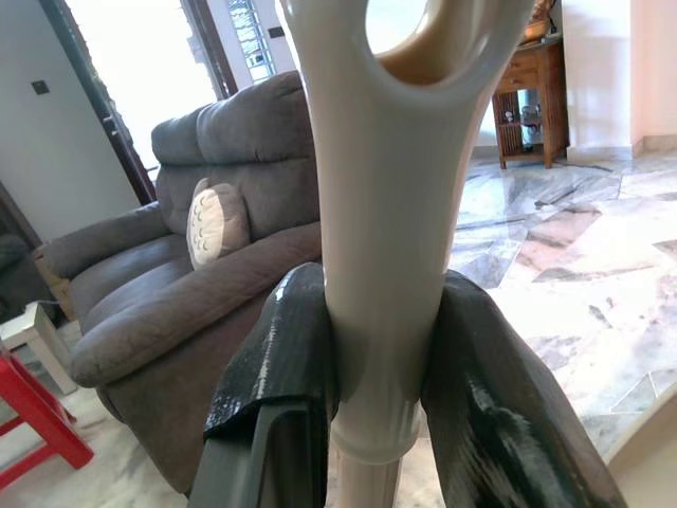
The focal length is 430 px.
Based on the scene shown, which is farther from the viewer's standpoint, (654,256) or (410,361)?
(654,256)

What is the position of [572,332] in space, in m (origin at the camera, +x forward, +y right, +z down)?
(1.200, 0.650, 0.223)

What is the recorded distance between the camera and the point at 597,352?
111.4cm

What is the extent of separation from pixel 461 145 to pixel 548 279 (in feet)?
5.108

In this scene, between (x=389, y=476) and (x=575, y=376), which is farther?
(x=575, y=376)

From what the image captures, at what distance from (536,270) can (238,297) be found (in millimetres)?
1092

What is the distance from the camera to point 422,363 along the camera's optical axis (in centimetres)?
8.0

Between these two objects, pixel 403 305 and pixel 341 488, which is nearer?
pixel 403 305

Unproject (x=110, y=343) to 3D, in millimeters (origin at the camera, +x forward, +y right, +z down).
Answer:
(836, -449, 175)

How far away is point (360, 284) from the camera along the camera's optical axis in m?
0.069

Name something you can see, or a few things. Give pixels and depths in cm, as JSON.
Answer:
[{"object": "pale grey broom handle", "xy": [386, 242], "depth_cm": 6.4}]

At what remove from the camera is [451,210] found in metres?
0.071

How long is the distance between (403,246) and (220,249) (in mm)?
1111

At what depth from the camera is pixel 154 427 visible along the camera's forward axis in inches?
35.16

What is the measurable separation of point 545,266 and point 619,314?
0.352 m

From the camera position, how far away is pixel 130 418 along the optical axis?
0.868 metres

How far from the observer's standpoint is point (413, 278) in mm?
68

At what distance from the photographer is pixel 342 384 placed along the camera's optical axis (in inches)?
3.28
